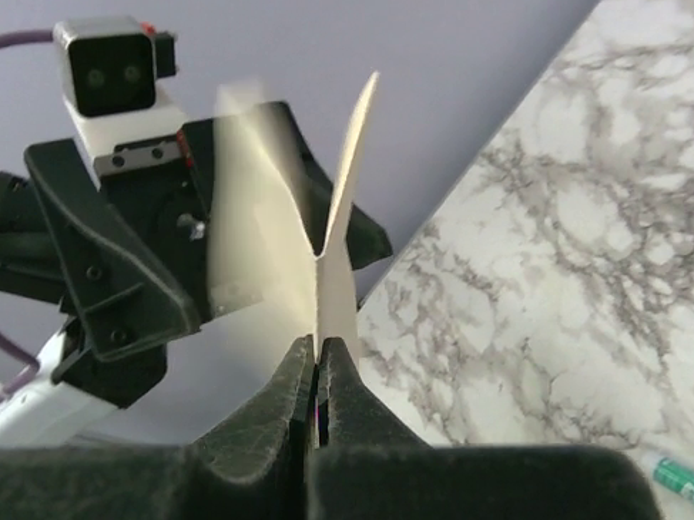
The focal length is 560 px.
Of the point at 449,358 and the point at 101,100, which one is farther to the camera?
the point at 449,358

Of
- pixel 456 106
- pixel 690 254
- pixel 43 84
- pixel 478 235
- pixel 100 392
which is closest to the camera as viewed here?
pixel 100 392

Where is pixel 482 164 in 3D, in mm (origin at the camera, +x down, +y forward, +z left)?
(-123, 725, -175)

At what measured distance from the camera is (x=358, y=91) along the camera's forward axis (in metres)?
0.69

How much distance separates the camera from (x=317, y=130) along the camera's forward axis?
69.6 centimetres

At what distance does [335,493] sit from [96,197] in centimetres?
23.5

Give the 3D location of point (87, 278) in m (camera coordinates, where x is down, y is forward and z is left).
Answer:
(0.008, 0.242, 0.113)

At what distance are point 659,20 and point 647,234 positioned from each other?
0.26 metres

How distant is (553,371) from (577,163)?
0.23m

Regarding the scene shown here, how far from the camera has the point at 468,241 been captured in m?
0.69

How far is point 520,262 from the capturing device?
1.995 ft

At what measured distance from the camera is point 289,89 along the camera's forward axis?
661 mm

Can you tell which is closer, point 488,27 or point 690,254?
point 690,254

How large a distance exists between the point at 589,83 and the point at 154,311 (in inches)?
23.38

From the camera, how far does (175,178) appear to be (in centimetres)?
29.0

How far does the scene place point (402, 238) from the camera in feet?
2.68

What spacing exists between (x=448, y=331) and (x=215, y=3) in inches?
17.32

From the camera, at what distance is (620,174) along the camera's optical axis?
0.56 metres

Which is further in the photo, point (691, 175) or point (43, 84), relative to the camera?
point (43, 84)

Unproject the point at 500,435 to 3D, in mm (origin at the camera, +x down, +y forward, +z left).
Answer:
(171, 538, -150)

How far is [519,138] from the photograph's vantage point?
2.261 ft

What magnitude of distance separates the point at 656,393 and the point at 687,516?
93mm

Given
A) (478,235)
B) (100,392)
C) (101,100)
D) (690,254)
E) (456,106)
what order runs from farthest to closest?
(456,106) > (478,235) > (690,254) > (100,392) > (101,100)
